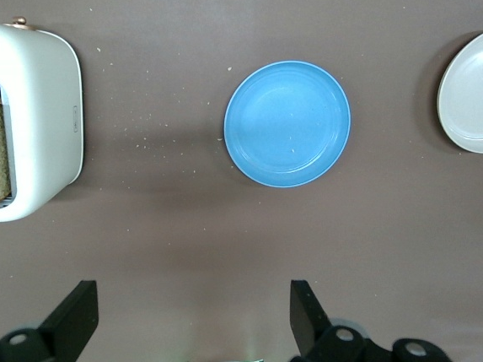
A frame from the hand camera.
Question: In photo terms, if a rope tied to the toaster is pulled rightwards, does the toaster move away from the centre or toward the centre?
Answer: toward the centre

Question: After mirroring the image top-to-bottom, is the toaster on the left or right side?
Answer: left

